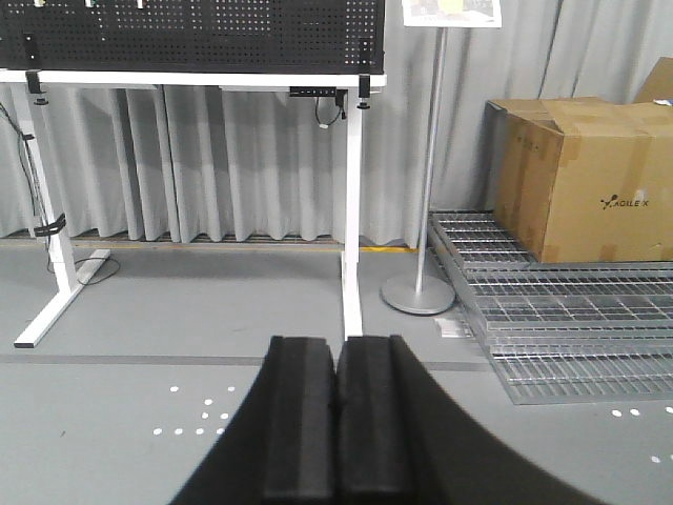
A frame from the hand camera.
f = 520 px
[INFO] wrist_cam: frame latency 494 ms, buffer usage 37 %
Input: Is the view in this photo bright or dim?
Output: The view is bright, apart from the dark shape at the bottom edge.
Input: How do the spot at (510, 374) and the spot at (605, 64) compare, which is closer to the camera? Answer in a sentence.
Output: Checking the spot at (510, 374) against the spot at (605, 64), the one with less depth is the spot at (510, 374).
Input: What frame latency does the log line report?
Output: 494 ms
Input: How much distance separates the camera from the cardboard box at pixel (584, 179)? No need to be exact. Answer in a sentence.
Output: The distance between the lens and the cardboard box at pixel (584, 179) is 170 centimetres.
Input: In this image, which is closer: the spot at (608, 109) or the spot at (121, 126)? Answer in a sentence.
Output: Of the spot at (608, 109) and the spot at (121, 126), the shallower in depth is the spot at (608, 109).
Input: Which one is closer up, the spot at (156, 383) or the spot at (516, 256)? Answer in a sentence.
Output: Between the spot at (156, 383) and the spot at (516, 256), the lens is nearest to the spot at (156, 383).
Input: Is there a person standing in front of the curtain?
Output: No, nobody is there.
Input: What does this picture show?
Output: A gripper's dark fingers point into a room with a grey floor, a black perforated panel on a white frame, a pole on a round base, a metal grid and a cardboard box in front of grey curtains.
